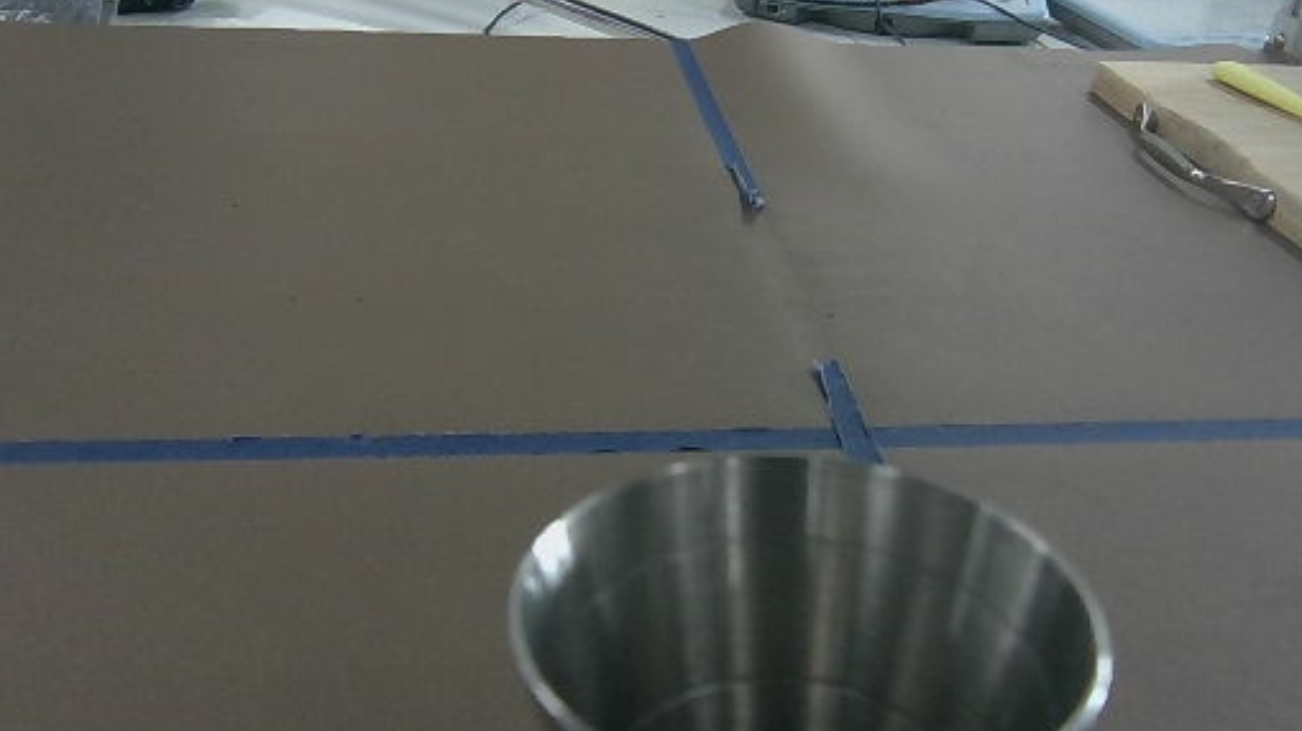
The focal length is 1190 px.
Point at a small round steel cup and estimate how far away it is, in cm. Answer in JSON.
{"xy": [814, 701], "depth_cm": 20.0}
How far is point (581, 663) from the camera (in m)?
0.18
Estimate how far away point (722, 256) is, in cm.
43.2
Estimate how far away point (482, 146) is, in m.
0.52
